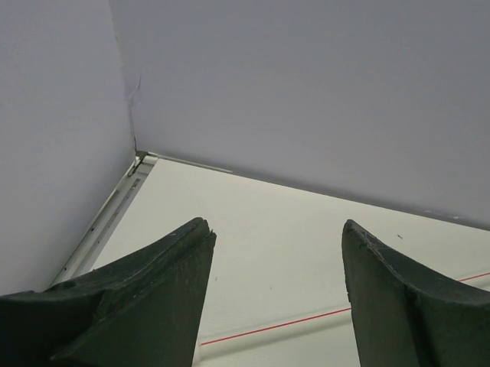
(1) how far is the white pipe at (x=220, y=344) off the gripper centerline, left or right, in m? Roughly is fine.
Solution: 0.09 meters left, approximately.
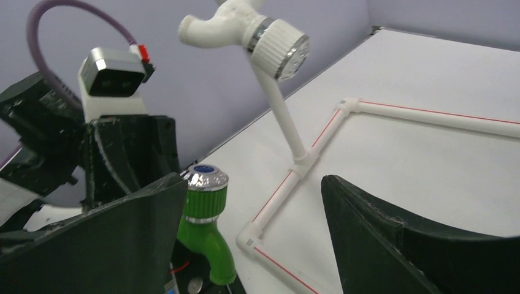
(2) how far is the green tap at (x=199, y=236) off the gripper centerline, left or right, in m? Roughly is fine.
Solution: 0.04 meters left, approximately.
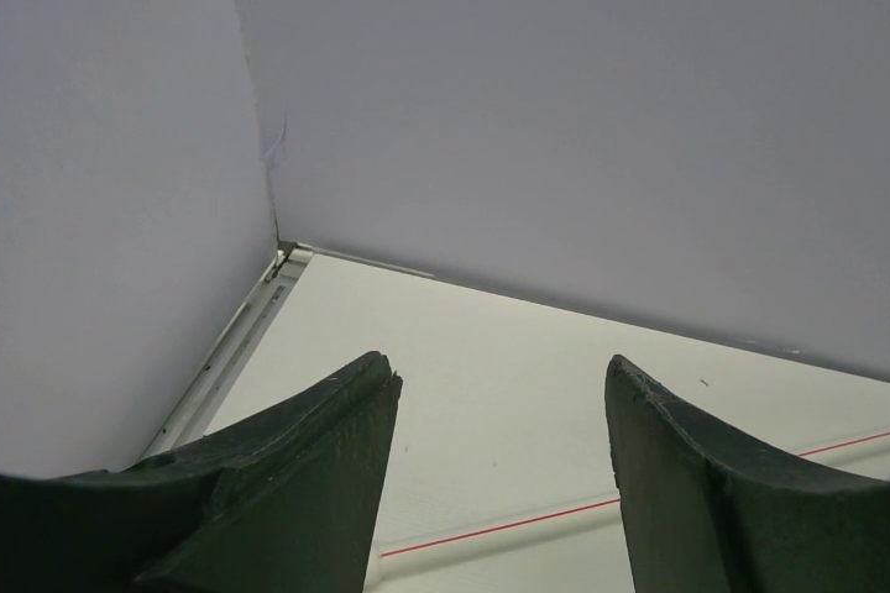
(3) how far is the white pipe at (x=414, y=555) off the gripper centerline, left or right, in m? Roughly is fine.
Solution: 0.08 meters left, approximately.
